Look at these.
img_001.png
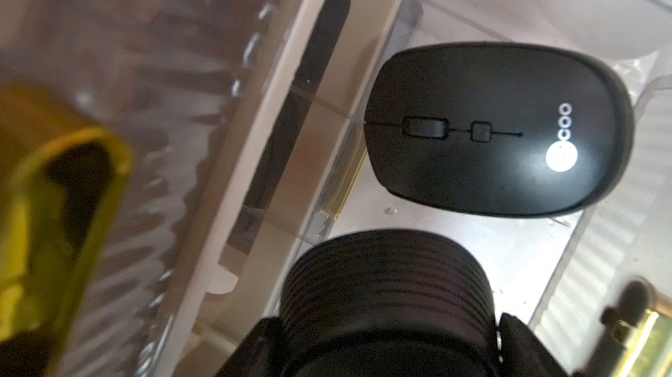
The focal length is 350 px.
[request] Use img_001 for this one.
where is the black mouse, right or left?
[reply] Right
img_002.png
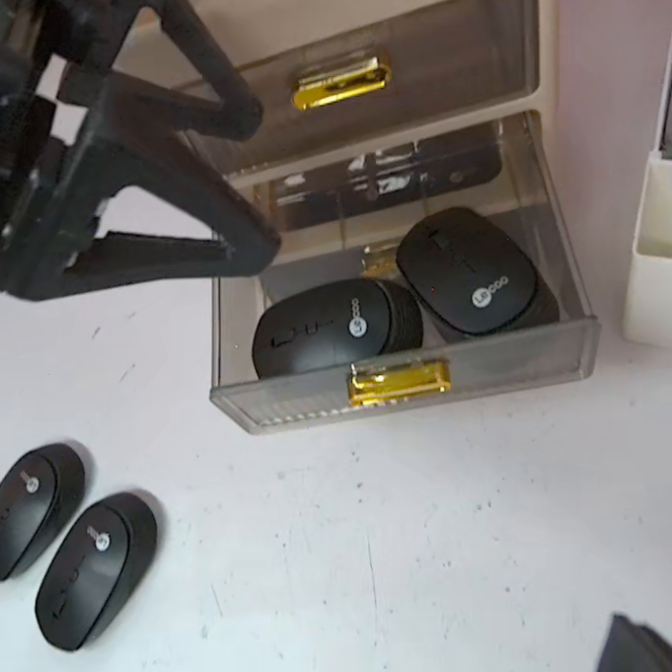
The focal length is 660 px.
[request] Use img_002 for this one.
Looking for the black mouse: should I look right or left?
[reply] Left
